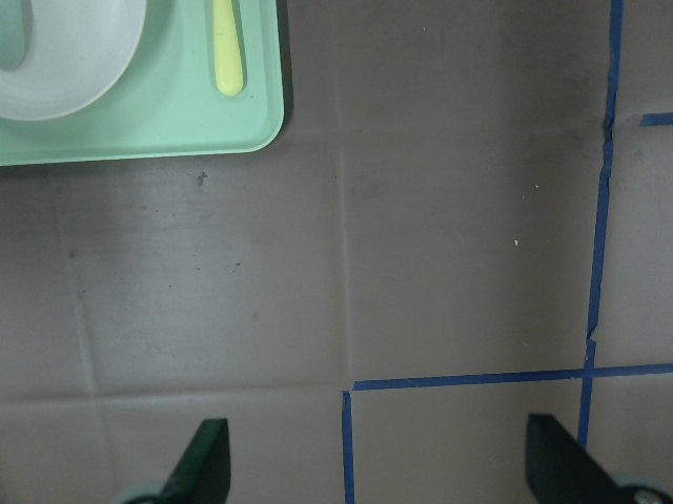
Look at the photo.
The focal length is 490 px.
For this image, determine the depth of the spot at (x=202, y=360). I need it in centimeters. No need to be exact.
Roughly 47 cm.
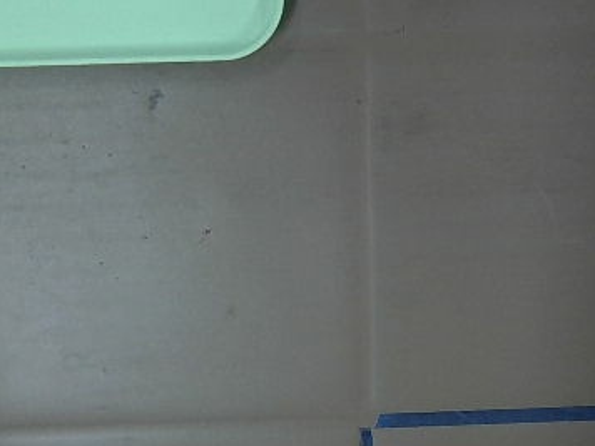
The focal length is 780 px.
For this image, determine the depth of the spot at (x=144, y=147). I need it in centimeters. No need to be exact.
Roughly 45 cm.
